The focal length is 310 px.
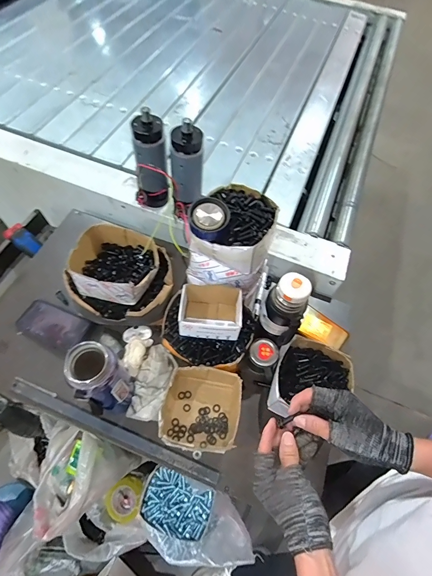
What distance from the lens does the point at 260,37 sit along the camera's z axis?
139.8cm

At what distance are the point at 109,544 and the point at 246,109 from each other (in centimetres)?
143.4

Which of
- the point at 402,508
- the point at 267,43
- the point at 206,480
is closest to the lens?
the point at 402,508

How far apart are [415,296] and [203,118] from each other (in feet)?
5.541

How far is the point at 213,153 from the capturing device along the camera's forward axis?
0.948 metres

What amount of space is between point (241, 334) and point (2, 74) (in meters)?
1.222

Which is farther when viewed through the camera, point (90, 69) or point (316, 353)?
point (90, 69)

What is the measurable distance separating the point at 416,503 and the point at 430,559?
90 mm

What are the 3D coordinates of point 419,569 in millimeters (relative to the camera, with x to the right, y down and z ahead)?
(183, 254, 283)

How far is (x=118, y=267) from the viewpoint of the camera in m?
0.697

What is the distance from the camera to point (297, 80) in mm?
1325

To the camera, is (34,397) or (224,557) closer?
(34,397)

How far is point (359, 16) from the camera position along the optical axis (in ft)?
5.020

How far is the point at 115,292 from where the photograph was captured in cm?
63.8

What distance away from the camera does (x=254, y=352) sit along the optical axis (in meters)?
0.654

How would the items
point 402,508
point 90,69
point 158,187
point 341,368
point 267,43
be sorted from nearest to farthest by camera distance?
point 402,508
point 341,368
point 158,187
point 90,69
point 267,43

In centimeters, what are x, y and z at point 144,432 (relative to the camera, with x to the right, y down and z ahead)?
(-14.0, 28.5, 61.8)

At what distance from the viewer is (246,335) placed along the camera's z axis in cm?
65.0

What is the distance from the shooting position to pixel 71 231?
0.865 m

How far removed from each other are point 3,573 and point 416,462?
3.936 feet

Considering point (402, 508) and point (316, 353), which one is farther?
point (316, 353)

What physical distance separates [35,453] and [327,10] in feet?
7.360

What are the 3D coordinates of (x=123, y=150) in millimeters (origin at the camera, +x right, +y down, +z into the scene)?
(-273, -407, 927)
